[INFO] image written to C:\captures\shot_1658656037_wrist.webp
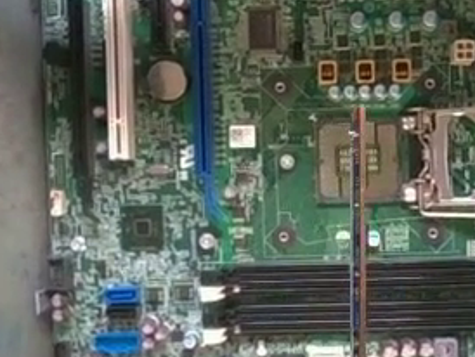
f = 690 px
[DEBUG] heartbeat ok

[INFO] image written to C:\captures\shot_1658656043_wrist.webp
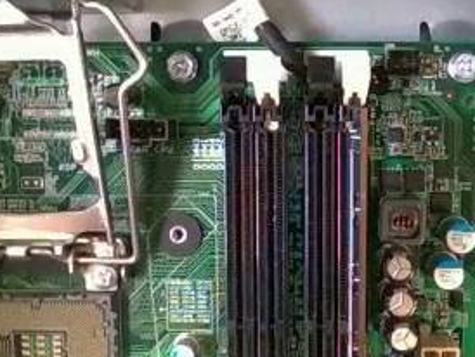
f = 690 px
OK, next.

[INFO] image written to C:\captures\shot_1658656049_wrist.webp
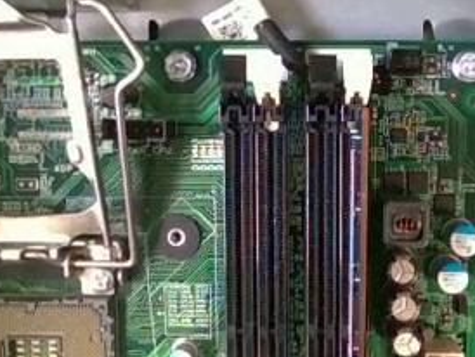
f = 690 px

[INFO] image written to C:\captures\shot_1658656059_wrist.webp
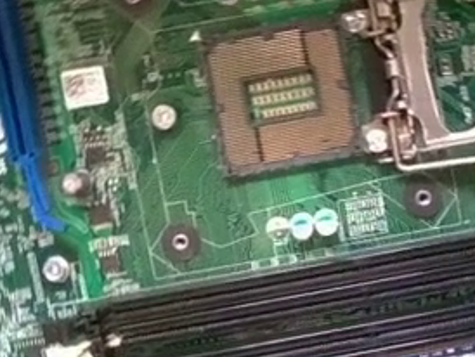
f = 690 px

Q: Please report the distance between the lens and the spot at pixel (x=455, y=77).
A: 8.0 inches.
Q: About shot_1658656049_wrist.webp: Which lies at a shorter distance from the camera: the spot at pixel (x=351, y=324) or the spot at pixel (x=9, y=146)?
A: The spot at pixel (x=351, y=324).
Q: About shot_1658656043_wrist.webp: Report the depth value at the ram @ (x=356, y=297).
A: 6.5 inches.
